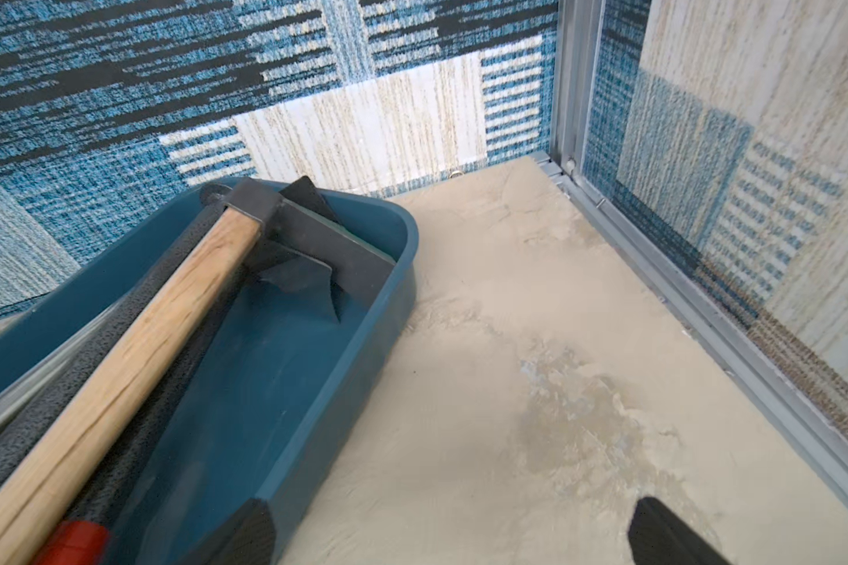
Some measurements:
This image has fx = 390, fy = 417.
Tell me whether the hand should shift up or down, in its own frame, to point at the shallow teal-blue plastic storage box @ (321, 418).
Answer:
Down.
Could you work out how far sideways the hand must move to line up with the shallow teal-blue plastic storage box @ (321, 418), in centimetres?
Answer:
Left: 6.8 centimetres.
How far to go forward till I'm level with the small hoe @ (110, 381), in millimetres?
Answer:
87 millimetres.
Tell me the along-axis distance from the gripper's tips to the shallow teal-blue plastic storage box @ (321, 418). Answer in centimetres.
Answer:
9.3 centimetres.
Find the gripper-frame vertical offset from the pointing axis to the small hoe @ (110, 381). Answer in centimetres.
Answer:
Down: 2.6 centimetres.
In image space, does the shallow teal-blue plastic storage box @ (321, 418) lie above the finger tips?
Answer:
Yes.
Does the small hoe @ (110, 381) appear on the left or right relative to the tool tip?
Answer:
Left.
